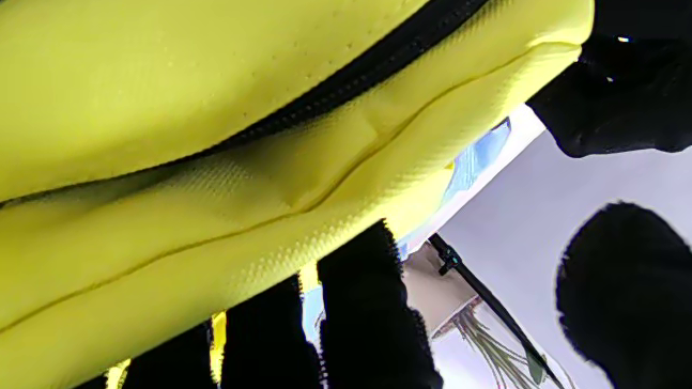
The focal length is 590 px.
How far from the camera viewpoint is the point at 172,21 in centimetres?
9.4

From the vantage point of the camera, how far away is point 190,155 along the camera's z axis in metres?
0.092

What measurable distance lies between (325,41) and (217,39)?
1.9 cm

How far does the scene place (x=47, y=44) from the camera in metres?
0.085

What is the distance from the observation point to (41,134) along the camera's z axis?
3.33 inches

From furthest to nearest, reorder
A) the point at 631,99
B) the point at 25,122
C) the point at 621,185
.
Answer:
the point at 621,185 → the point at 631,99 → the point at 25,122

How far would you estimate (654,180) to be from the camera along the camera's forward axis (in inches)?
37.98

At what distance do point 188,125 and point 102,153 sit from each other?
0.014 meters

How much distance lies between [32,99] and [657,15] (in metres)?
0.229

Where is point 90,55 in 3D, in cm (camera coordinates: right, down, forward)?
(-4.0, -2.2, 8.7)

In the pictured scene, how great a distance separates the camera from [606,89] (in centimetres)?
26.9

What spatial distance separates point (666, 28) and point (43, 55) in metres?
0.228

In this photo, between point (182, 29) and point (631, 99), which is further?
point (631, 99)

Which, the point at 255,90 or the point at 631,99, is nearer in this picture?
the point at 255,90

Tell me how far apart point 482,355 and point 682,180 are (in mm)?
414

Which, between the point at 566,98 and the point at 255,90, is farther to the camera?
the point at 566,98

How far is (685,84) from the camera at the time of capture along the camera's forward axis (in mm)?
244

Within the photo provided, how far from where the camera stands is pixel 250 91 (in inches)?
3.87

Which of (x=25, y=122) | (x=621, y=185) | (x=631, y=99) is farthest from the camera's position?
(x=621, y=185)

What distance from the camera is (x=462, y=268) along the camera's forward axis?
1048mm

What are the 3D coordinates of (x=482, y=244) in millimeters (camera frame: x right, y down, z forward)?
(249, 91, 1103)

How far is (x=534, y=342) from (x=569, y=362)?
0.203 feet

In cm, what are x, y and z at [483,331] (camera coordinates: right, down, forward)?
(22.2, 22.3, 97.7)
